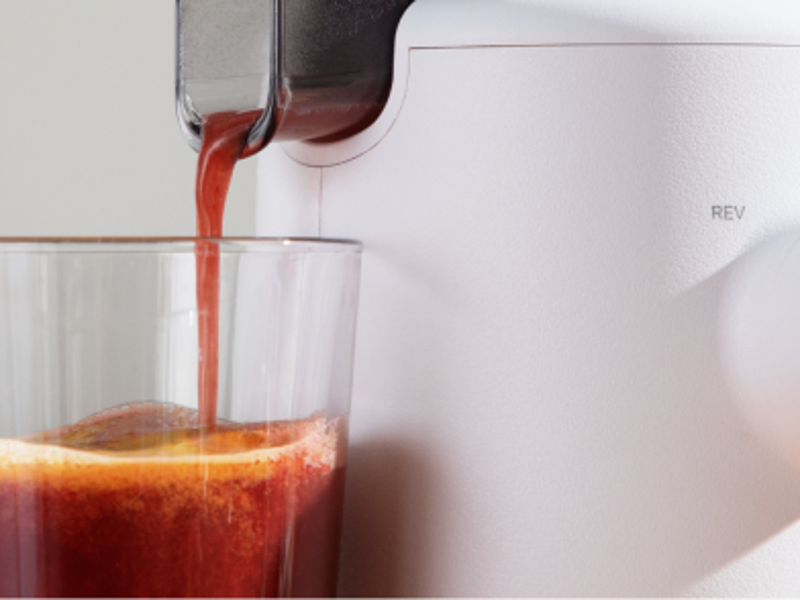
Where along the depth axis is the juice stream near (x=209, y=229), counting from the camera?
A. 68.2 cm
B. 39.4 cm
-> B.
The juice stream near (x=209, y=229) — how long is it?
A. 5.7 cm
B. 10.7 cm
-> A.
